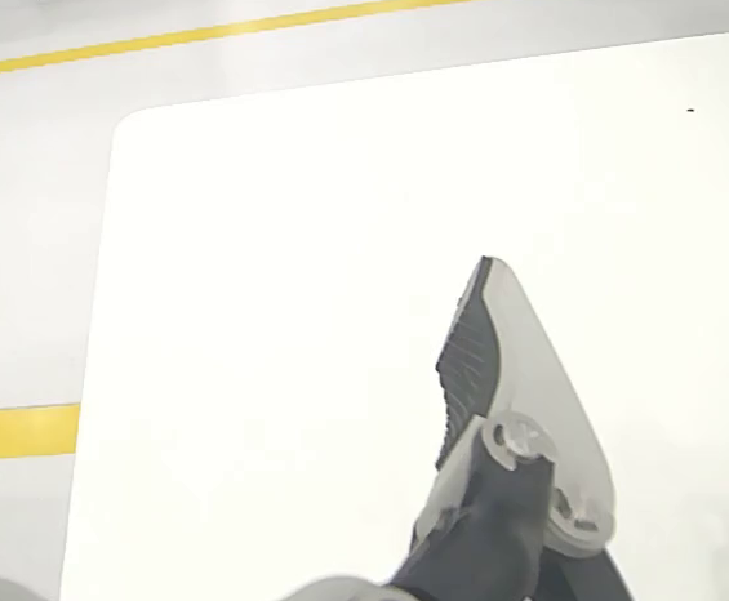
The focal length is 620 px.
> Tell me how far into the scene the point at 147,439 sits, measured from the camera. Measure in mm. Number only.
303
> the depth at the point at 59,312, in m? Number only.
1.279
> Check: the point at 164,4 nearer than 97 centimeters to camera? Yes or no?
No
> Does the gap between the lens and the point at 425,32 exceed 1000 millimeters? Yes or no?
Yes
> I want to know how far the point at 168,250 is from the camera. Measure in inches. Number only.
14.9
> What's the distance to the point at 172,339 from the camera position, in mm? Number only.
339
